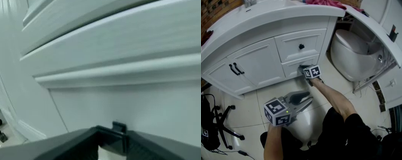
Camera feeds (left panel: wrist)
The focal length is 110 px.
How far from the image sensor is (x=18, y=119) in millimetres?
338

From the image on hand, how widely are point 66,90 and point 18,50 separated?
0.110 m

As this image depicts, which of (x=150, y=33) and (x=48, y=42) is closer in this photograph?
(x=150, y=33)

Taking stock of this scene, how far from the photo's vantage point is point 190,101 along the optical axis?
0.062 metres

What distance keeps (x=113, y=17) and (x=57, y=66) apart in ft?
0.238

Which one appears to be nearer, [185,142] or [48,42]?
[185,142]

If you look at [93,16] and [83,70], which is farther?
[83,70]

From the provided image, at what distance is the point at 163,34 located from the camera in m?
0.053

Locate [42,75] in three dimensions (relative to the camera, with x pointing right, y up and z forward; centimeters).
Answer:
(-7.1, 0.5, 13.4)

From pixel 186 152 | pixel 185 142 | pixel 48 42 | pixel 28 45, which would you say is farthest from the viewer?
pixel 28 45

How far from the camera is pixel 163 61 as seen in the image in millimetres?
58

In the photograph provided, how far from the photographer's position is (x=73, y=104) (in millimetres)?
126

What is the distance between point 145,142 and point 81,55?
8.1cm

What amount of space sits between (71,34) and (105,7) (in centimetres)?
3.4

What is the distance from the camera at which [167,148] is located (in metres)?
0.061

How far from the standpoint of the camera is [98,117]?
0.113m

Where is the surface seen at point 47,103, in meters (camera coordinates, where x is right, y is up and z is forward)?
(-0.076, -0.034, 0.160)

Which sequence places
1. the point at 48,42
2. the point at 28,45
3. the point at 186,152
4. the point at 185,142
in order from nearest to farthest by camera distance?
the point at 186,152, the point at 185,142, the point at 48,42, the point at 28,45

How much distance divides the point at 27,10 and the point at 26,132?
36.1 cm

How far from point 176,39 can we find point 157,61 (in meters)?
0.016

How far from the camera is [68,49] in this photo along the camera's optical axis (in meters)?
0.093

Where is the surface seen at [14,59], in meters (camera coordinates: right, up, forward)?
(-0.148, 0.033, 0.175)

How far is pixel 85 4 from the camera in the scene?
71mm
